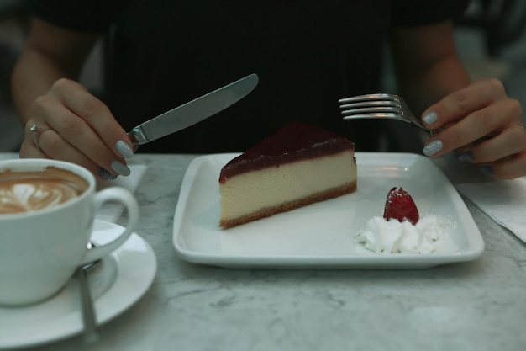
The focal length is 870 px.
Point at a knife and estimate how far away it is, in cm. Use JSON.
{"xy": [191, 112], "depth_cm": 64.3}
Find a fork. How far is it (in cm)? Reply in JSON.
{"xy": [378, 109], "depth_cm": 67.1}
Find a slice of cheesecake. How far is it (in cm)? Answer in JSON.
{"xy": [286, 174], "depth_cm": 67.6}
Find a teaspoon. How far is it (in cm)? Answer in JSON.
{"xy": [87, 301], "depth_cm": 48.8}
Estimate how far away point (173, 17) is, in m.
0.773
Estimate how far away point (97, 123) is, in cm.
62.8
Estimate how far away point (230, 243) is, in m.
0.598
